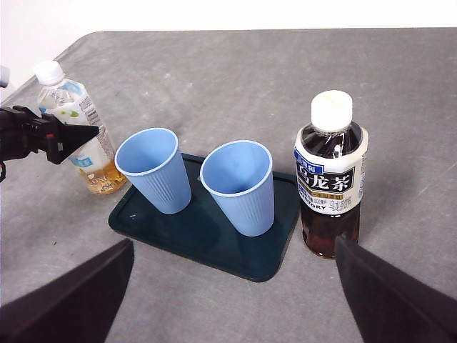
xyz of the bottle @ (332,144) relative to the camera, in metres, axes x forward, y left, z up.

[0.256, -0.078, 0.020]

